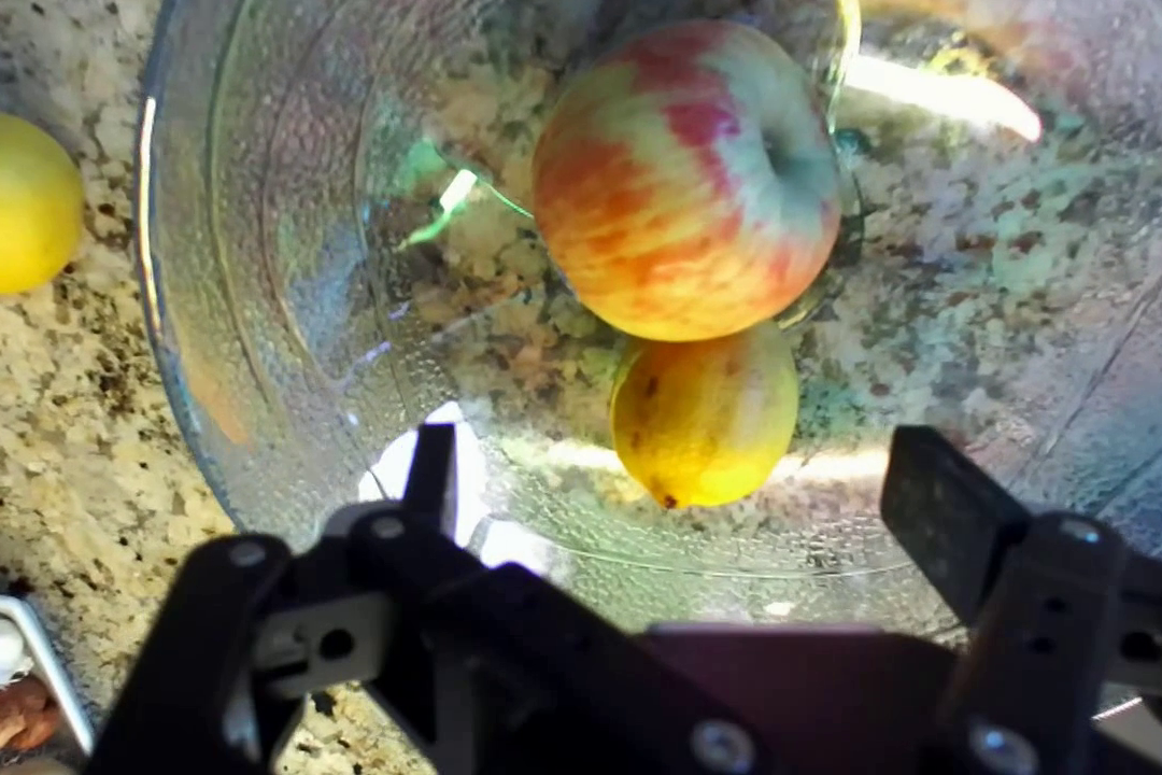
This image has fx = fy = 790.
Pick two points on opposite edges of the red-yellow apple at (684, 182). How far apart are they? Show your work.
Physical size ≈ 7.8 cm
Endpoints: (539, 228), (829, 138)
Size in pixels = sqrt((829 - 539)^2 + (228 - 138)^2) = 304 px
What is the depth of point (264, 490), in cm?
22.5
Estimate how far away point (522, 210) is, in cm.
27.3
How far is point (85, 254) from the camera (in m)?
0.307
